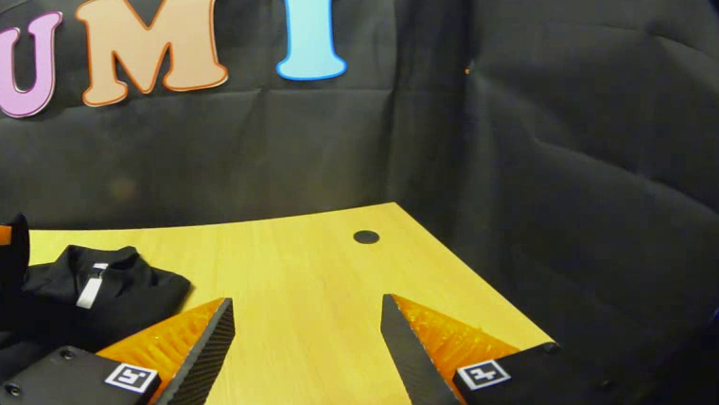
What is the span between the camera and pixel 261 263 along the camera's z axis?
0.528 metres

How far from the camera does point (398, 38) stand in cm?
68.9

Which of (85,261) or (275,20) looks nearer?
(85,261)

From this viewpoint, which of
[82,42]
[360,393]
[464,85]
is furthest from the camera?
[464,85]

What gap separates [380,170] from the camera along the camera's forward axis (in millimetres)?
830

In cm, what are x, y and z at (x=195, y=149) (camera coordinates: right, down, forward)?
(-37.5, -14.2, 63.9)

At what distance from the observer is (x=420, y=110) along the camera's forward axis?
0.798 m

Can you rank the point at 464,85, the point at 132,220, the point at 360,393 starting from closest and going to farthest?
the point at 360,393 → the point at 132,220 → the point at 464,85

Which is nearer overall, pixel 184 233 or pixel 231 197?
pixel 184 233

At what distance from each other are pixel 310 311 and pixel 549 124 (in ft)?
2.345

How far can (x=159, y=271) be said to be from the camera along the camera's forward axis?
448mm

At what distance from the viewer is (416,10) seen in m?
0.674

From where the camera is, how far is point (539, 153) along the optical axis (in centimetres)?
71.1

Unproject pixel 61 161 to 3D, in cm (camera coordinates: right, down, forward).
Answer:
(-71.9, -11.0, 49.5)

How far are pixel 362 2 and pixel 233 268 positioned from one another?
2.434ft

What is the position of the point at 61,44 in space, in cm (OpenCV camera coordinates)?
(-66.6, -42.6, 37.1)

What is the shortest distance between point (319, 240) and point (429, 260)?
220 mm

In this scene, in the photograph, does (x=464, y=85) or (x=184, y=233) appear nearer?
(x=184, y=233)

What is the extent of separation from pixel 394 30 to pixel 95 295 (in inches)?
35.85

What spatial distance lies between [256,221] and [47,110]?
0.638m

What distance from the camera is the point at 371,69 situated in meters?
0.704

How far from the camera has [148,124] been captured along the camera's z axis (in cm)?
56.7

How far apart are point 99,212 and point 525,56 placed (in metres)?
1.195
